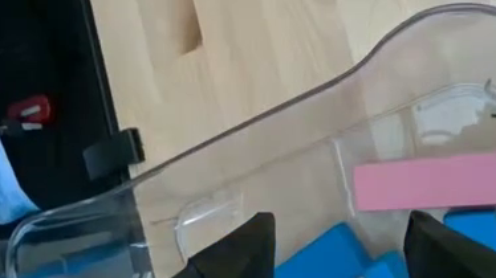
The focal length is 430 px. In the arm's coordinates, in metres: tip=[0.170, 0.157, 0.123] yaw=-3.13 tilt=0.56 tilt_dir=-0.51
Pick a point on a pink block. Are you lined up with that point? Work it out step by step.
Pink block: pixel (459, 182)
Going straight down, the gripper lands at: (439, 173)
Gap right in the picture ~ 0.009 m
Gap up in the picture ~ -0.003 m
Picture right, in the arm's axes = (cos(yaw), sin(yaw)) = (cos(-3.13), sin(-3.13)) = (-1.000, -0.012)
Picture up, in the arm's axes = (-sin(yaw), cos(yaw)) = (0.012, -1.000)
Move = gap right * picture right + gap up * picture up = 0.009 * (-1.000, -0.012) + (-0.003) * (0.012, -1.000) = (-0.009, 0.003) m
Target = tip + move = (0.170, 0.157) + (-0.009, 0.003) = (0.161, 0.160) m
Distance to move = sqrt((-0.009)**2 + 0.003**2) = 0.009 m
Lined up (within 0.02 m)? 0.009 < 0.02, so yes
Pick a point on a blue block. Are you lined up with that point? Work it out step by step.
Blue block: pixel (324, 268)
Going straight down, the gripper lands at: (439, 173)
Gap right in the picture ~ -0.060 m
Gap up in the picture ~ -0.056 m
Picture right, in the arm's axes = (cos(yaw), sin(yaw)) = (cos(-3.13), sin(-3.13)) = (-1.000, -0.012)
Picture up, in the arm's axes = (-sin(yaw), cos(yaw)) = (0.012, -1.000)
Move = gap right * picture right + gap up * picture up = -0.060 * (-1.000, -0.012) + (-0.056) * (0.012, -1.000) = (0.059, 0.057) m
Target = tip + move = (0.170, 0.157) + (0.059, 0.057) = (0.229, 0.214) m
Distance to move = sqrt(0.059**2 + 0.057**2) = 0.082 m
Lined up (within 0.02 m)? 0.082 >= 0.02, so no
